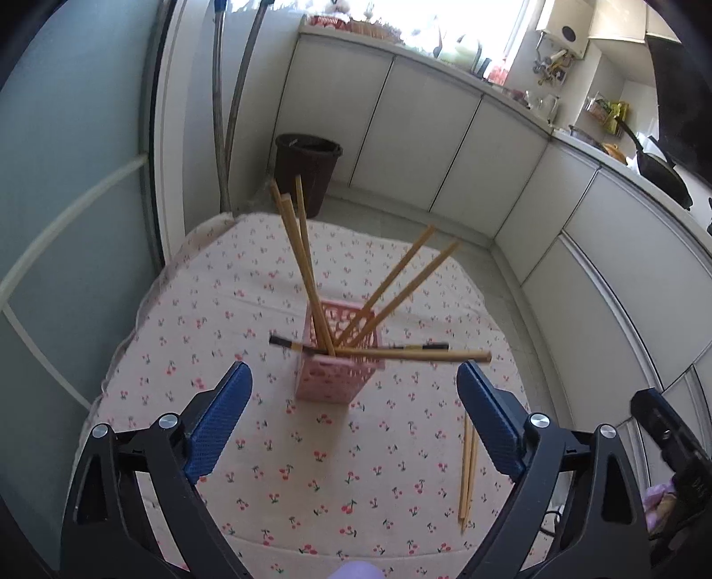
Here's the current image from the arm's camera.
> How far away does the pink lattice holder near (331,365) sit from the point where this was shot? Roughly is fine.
0.24 m
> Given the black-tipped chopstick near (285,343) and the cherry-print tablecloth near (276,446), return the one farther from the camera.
The cherry-print tablecloth
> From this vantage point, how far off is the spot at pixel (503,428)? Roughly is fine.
0.07 m
